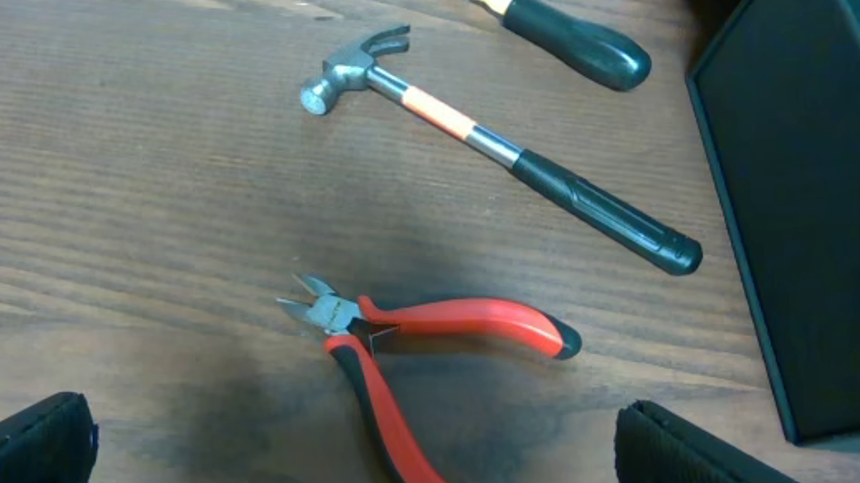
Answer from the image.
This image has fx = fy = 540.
**Hey, is the red pliers within 20 centimeters of your fingertips right now?**
Yes.

**Compute the distance along the gripper's forward axis from the finger tips to the screwdriver.**
20.0 centimeters.

**The screwdriver - up or down from the gripper axis in the wrist image?**
Up.

**Tell me whether the screwdriver sits left of the fingers.**
No.

